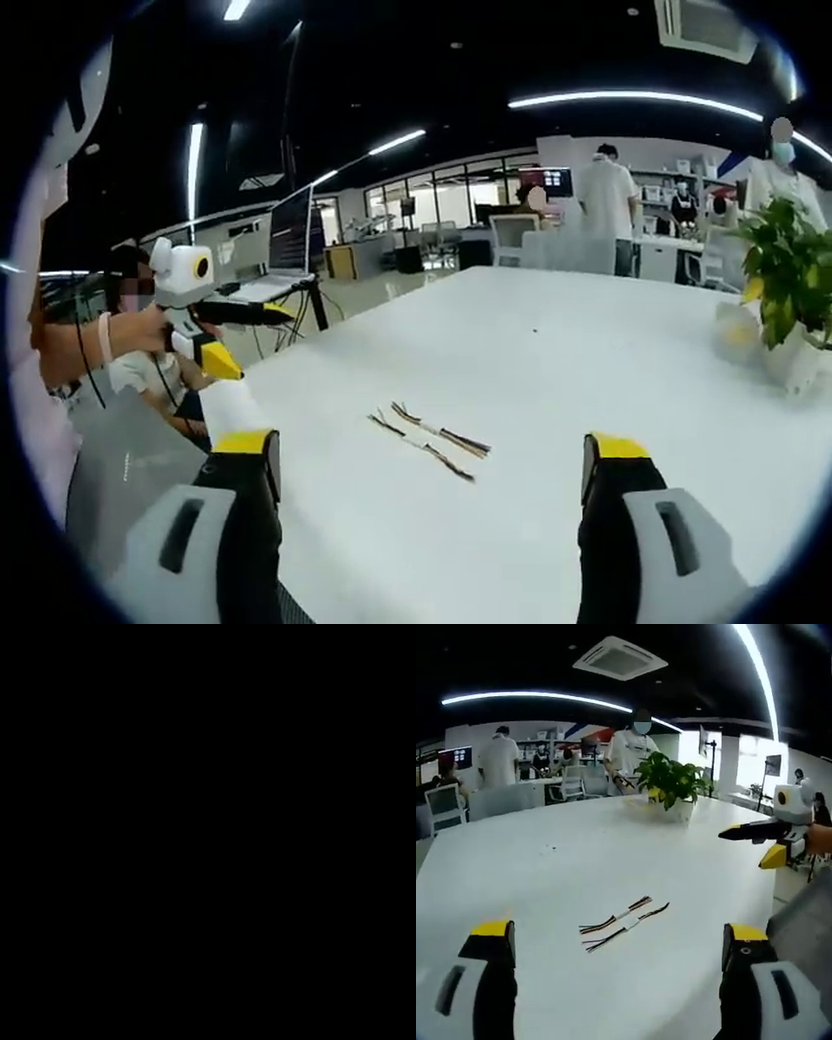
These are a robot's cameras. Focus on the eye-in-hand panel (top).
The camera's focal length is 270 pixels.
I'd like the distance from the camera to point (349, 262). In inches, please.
195.2 inches
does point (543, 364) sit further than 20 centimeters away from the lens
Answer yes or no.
yes
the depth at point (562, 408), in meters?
0.317 meters
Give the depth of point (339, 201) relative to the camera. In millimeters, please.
5433 millimeters
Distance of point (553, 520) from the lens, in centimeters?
17.7 centimeters
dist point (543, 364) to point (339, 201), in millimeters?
6005 millimeters
